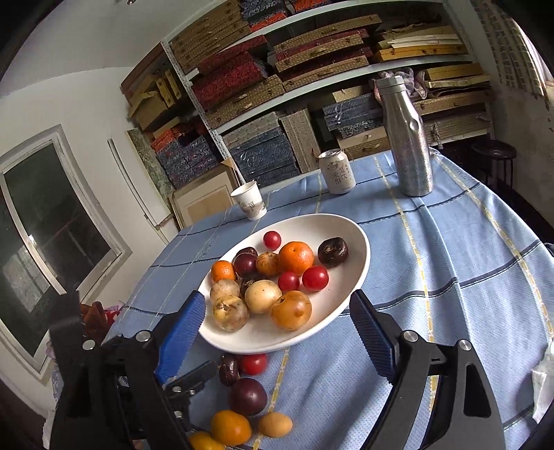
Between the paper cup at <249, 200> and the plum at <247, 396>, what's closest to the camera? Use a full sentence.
Of the paper cup at <249, 200> and the plum at <247, 396>, the camera is closer to the plum.
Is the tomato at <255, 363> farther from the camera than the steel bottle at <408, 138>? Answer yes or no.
No.
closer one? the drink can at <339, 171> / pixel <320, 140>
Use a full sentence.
Of the drink can at <339, 171> and pixel <320, 140>, the one in front from the camera's view is the drink can at <339, 171>.
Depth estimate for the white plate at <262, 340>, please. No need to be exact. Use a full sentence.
The white plate at <262, 340> lies at roughly 0.22m from the camera.
